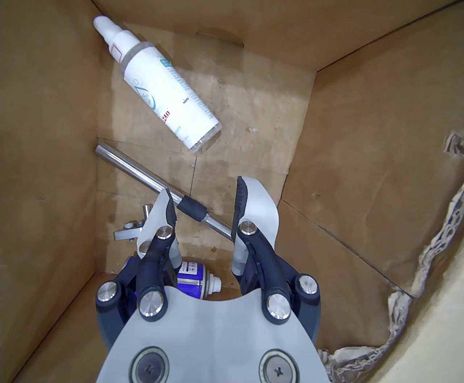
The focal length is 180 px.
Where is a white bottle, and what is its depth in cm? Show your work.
Pixel: (149, 73)
Edge pixels: (97, 16), (209, 138)
Apparent size = √((209 - 97)² + (138 - 16)²) = 166 px
Real size ≈ 14.3 cm
Distance from the camera = focal length · real size / apparent size = 180 · 14.3 / 166 = 15.5 cm
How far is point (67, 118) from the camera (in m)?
0.14
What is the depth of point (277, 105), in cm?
19.0
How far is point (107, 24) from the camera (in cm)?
14.1
